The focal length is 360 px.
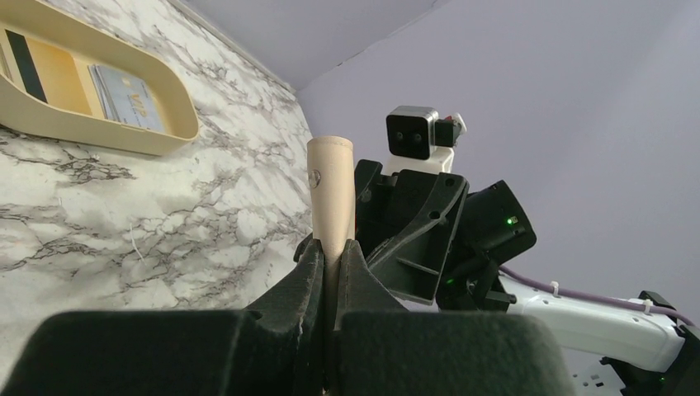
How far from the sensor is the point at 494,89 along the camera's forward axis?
0.798 meters

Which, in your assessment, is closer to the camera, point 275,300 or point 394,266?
point 275,300

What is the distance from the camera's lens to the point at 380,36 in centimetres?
88.3

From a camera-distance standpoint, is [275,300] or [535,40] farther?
[535,40]

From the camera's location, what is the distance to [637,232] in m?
0.687

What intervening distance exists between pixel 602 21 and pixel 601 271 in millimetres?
513

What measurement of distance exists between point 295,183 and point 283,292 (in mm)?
602

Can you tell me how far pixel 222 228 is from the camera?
42.7cm

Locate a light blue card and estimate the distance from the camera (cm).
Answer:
[124,99], 35.2 cm

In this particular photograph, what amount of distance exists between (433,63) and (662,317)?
26.45 inches

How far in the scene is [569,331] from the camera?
14.32 inches

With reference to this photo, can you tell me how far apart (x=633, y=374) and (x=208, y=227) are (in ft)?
1.668

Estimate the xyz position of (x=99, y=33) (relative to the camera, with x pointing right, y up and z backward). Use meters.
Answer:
(-0.231, 0.154, -0.321)

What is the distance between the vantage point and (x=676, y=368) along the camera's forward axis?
355 millimetres

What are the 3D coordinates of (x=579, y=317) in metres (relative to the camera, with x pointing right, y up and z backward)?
(0.230, -0.117, -0.361)

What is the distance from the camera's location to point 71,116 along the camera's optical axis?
0.258m

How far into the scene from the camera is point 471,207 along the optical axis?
1.131ft

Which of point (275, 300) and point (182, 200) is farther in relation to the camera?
point (182, 200)
